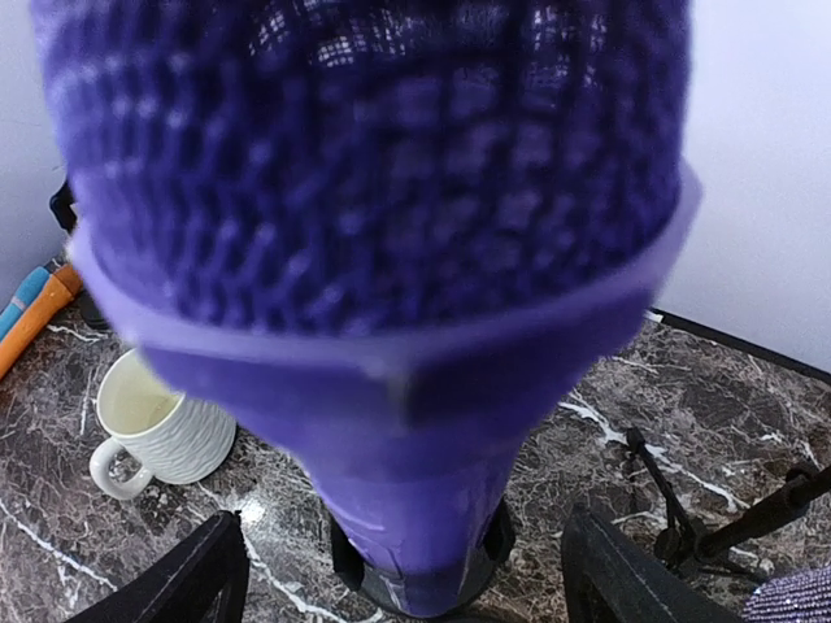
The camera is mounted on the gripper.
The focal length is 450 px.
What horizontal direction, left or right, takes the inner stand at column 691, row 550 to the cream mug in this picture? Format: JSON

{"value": "left"}

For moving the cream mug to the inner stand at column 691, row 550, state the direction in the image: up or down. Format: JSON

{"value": "down"}

